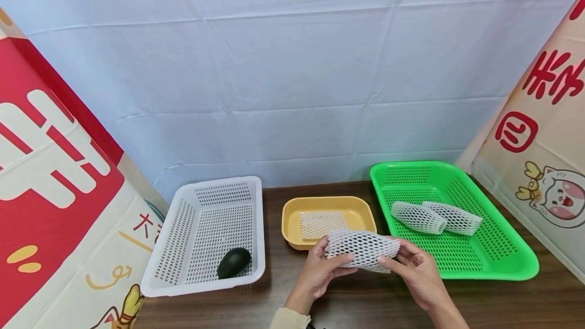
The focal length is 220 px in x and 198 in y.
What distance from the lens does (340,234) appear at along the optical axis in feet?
1.389

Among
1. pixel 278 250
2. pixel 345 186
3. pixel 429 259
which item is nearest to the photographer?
pixel 429 259

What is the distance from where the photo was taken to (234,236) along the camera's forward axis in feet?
2.162

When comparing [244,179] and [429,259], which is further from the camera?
[244,179]

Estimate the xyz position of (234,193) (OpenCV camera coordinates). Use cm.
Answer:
(-17.9, 11.0, 73.5)

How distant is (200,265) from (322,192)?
1.510 feet

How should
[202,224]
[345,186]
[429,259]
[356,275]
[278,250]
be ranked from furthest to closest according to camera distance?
[345,186]
[202,224]
[278,250]
[356,275]
[429,259]

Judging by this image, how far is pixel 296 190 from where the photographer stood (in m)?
0.829

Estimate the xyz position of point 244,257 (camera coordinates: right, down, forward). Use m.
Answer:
(-0.110, 0.268, 0.563)

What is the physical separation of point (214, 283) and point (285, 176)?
1.305 ft

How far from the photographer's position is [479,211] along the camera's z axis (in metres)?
0.566

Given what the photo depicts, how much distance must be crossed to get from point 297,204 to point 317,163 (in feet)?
0.539

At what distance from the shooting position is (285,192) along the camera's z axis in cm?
82.1

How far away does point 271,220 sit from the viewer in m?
0.688

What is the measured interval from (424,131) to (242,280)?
25.33 inches

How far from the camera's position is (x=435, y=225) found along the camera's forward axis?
1.791ft

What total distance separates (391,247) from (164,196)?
2.195ft

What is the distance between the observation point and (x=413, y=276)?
36.2 cm

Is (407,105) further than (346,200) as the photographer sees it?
No

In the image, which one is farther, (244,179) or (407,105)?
(244,179)

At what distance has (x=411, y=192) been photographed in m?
0.715

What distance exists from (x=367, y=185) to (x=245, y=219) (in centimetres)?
43.9

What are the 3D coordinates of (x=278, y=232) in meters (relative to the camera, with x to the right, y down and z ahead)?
(-0.027, 0.229, 0.657)
